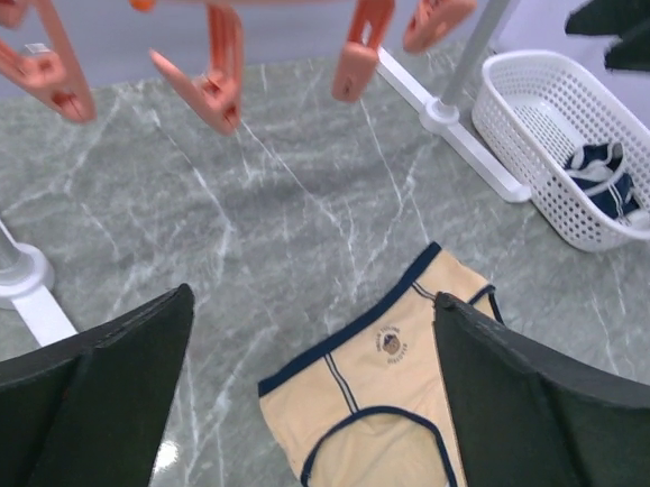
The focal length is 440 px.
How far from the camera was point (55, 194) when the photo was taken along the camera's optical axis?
1.577ft

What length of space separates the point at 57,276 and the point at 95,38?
0.299 meters

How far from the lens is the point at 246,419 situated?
408 millimetres

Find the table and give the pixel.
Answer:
(16, 279)

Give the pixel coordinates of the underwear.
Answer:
[382,366]

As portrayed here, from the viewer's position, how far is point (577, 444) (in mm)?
61

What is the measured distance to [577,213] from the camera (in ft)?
1.912

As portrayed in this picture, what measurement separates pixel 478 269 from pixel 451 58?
1.469 ft

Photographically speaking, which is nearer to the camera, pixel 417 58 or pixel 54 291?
pixel 54 291

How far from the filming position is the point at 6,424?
0.064m

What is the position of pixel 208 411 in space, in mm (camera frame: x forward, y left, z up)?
(404, 108, -155)

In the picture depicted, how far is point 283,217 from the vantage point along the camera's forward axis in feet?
1.762

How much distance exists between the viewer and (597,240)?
0.591 meters

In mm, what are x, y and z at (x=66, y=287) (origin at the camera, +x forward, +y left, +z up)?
(432, 255, -44)

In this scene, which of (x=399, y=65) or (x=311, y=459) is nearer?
(x=311, y=459)

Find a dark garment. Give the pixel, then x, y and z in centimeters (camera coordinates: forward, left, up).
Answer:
[601,178], at (65.4, -41.7, 9.8)

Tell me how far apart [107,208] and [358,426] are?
356 mm

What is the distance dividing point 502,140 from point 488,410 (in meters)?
0.634

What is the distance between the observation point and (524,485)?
7.7 cm
